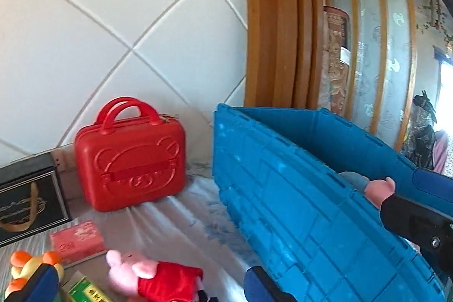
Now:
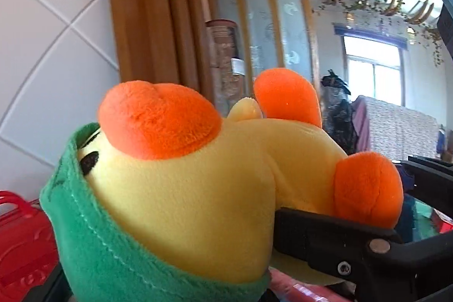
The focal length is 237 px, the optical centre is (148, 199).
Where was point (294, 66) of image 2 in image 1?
[394, 73]
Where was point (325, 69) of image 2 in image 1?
[419, 89]
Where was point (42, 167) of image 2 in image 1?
[167, 89]
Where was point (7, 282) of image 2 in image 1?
[115, 178]
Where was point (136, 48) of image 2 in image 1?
[266, 12]
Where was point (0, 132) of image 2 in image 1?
[135, 48]
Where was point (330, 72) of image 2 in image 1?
[423, 93]
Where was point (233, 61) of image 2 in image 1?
[341, 49]
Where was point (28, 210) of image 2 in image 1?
[155, 118]
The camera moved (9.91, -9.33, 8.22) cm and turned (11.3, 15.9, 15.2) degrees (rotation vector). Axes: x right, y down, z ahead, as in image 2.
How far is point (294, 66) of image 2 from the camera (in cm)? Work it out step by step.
In image 1: (394, 73)
Lens distortion: too large to triangulate
Depth by eye ≈ 103.1 cm
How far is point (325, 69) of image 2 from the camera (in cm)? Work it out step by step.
In image 1: (419, 89)
Lens distortion: too large to triangulate
Depth by eye ≈ 240.7 cm
